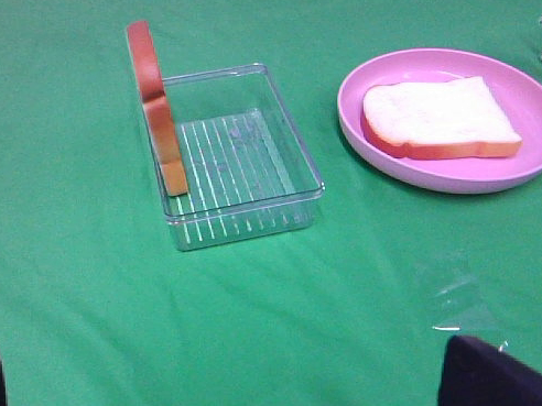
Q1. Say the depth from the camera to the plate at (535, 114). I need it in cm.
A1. around 54.1 centimeters

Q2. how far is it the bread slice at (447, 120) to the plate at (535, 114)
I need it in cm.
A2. around 9.8 centimeters

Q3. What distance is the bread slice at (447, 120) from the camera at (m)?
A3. around 0.520 meters

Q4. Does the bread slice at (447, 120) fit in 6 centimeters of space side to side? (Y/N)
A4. N

